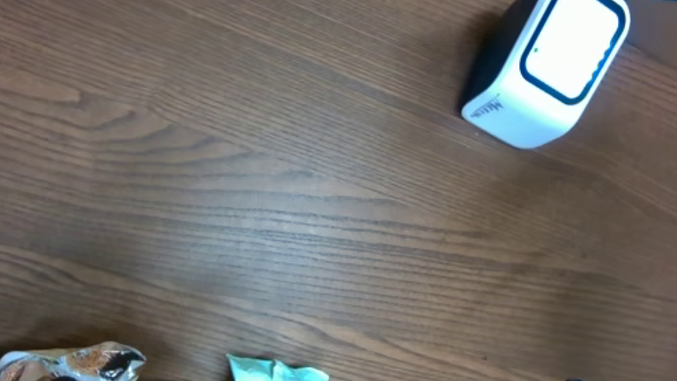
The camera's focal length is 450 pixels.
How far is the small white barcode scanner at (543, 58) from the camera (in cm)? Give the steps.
Actual size ≈ 10.2 cm
Edge pixels: (494, 31), (596, 88)
Apparent size = sqrt((596 - 494)^2 + (88 - 31)^2) = 117 px
Distance from the camera = focal length * actual size / apparent size = 450 * 10.2 / 117 = 39.2 cm
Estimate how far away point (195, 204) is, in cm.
35.2
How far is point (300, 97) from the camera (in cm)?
37.8
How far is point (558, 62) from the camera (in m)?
0.368
